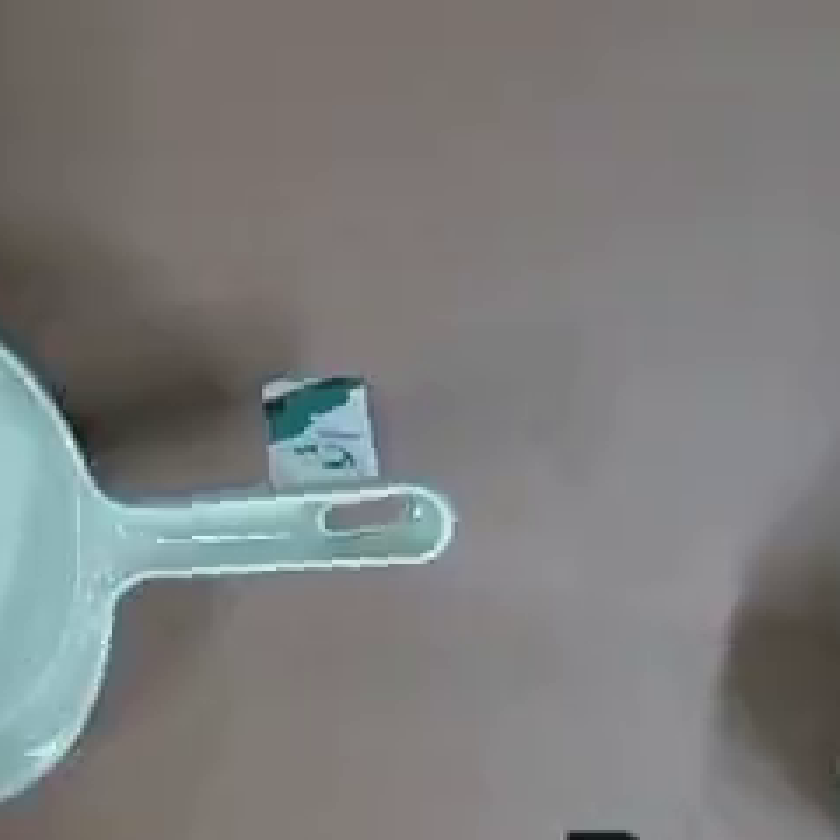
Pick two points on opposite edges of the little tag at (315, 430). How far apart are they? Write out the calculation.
True size ~ 4.3 cm
Endpoints: (269, 435), (373, 425)
Size in the image = sqrt((373 - 269)**2 + (435 - 425)**2) = 104 px
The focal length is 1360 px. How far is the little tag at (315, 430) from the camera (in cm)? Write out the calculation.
Distance = focal length * true size / size in the image = 1360 * 4.3 / 104 = 56.2 cm
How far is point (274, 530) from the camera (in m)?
0.50
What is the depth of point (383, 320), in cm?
55.8
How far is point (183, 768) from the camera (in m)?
0.59
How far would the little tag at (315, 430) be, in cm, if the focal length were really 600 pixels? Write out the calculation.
Distance = focal length * true size / size in the image = 600 * 4.3 / 104 = 24.8 cm
